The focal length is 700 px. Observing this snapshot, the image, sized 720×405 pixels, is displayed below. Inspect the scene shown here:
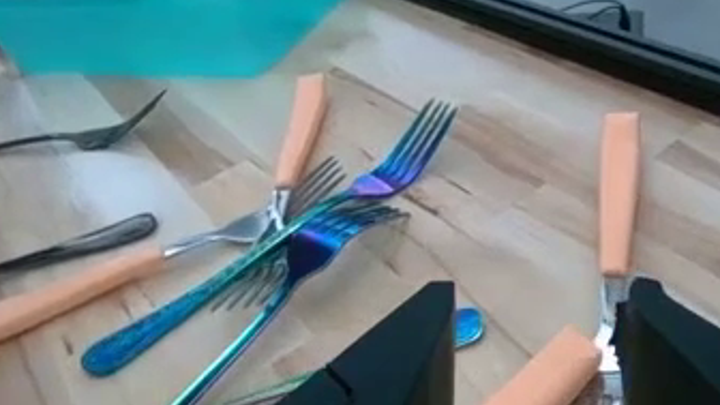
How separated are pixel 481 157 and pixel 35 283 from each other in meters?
0.228

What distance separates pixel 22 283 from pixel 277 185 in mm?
130

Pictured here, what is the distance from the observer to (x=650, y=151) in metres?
0.326

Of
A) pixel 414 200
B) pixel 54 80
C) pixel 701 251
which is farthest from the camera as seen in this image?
pixel 54 80

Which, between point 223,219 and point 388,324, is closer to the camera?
point 388,324

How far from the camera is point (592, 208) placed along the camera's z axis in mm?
305

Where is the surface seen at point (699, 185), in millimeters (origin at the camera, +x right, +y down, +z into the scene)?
(156, -8, 299)

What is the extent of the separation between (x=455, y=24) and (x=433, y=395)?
1.456 feet

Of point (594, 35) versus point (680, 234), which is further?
point (594, 35)

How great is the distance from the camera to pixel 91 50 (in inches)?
21.33

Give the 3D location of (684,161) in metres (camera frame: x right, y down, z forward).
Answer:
(0.156, -0.020, 0.314)

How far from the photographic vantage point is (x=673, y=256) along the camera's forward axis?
26.9 cm

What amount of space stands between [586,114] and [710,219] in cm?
10.6

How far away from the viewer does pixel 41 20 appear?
0.538 metres

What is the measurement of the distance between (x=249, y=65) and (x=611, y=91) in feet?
0.807

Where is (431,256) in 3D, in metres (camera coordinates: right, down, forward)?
(0.033, 0.024, 0.307)

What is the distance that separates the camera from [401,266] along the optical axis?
0.307 m

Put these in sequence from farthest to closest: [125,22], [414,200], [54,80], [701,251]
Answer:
1. [54,80]
2. [125,22]
3. [414,200]
4. [701,251]

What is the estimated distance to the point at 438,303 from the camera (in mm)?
95

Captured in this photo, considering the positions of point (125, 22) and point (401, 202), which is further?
point (125, 22)

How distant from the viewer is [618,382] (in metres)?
0.226

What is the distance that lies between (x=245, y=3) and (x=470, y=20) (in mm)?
154

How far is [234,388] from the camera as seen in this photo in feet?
0.903
